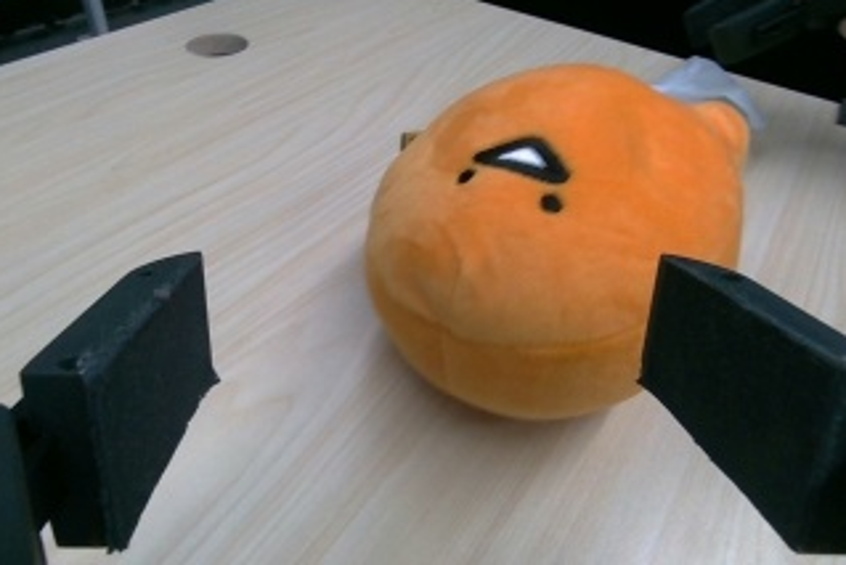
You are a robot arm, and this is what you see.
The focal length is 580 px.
Looking through the camera, the orange plush toy is about 16 cm away.
The width across the orange plush toy works out to 12 cm.
